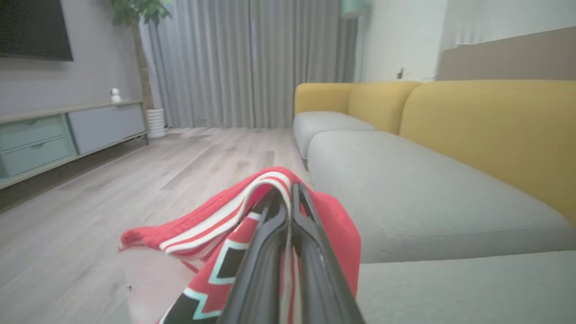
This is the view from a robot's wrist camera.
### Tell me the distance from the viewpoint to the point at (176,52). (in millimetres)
It's 3202 millimetres away.

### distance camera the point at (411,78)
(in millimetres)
Close to 1869 millimetres.

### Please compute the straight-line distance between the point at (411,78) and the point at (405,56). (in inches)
approx 10.4 inches

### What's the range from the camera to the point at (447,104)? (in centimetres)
Around 104.5 centimetres.

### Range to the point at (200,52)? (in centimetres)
Around 321.2 centimetres.

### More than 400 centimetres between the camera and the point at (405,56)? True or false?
false

